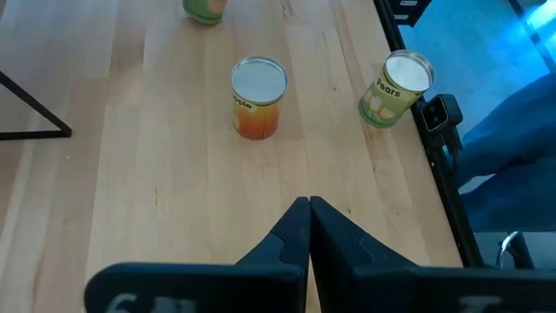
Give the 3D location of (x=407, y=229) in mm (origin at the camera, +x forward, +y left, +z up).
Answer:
(386, -176, -96)

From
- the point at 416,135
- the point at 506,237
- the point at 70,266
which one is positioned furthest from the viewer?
the point at 506,237

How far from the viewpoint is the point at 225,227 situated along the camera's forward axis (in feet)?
1.172

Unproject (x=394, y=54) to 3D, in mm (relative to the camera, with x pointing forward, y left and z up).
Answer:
(372, -152, 139)

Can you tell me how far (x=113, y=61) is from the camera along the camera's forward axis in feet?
1.407

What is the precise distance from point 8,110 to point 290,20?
0.449 meters

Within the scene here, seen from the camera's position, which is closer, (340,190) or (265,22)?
(340,190)

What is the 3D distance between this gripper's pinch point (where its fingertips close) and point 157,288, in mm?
78

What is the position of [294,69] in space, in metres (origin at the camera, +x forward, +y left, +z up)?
(0.466, -0.023, 0.149)

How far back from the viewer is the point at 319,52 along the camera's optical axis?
0.486 meters

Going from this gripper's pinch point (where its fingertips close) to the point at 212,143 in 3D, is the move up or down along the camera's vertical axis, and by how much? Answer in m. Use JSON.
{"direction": "up", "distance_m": 0.041}

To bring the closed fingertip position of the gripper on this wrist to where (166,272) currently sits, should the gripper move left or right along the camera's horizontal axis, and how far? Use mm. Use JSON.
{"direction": "left", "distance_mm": 24}

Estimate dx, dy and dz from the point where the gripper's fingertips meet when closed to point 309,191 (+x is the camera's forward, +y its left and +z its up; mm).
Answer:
(279, -30, -26)

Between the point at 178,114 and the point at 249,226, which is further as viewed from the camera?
the point at 178,114

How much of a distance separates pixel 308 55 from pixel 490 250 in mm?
1171

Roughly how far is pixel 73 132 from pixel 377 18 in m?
0.549

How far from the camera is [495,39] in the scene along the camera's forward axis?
5.860ft

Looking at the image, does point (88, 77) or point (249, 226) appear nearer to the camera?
point (249, 226)

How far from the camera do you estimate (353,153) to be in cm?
41.9

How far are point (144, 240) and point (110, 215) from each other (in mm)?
54

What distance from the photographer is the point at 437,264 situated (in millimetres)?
372

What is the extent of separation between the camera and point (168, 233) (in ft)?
1.136

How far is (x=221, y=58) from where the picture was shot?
456mm

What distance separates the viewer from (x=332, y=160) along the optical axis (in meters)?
0.411

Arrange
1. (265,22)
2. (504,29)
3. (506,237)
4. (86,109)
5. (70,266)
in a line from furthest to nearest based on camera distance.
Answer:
(504,29), (506,237), (265,22), (86,109), (70,266)

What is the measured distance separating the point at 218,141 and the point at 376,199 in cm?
23.8

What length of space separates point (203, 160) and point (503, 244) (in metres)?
1.250
